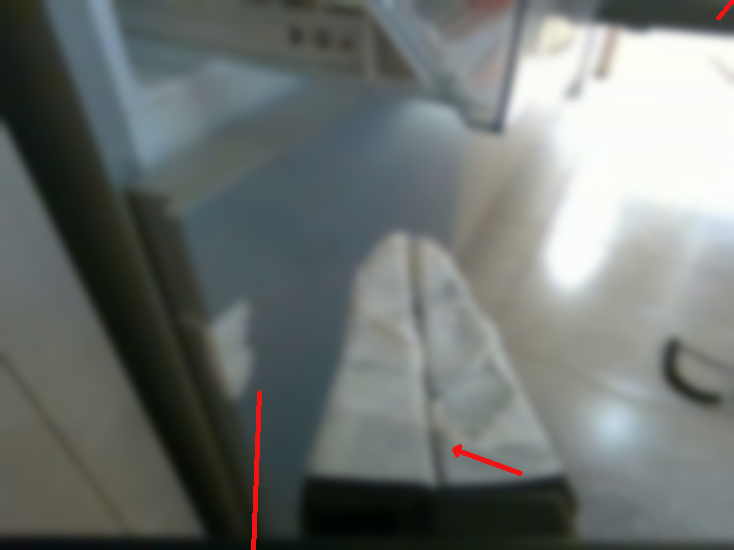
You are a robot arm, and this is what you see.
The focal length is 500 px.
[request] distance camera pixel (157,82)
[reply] 35.4 centimetres
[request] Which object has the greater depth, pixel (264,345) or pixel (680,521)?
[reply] pixel (680,521)
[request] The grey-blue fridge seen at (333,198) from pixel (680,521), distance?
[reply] 87.8 centimetres
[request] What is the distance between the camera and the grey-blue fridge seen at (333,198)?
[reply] 50.2 centimetres
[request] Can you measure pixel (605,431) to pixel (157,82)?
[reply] 101.1 centimetres
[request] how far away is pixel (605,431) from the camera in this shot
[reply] 100.0 centimetres
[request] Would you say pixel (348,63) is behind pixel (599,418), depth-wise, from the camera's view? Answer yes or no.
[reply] no
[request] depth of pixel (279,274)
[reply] 45.0 centimetres
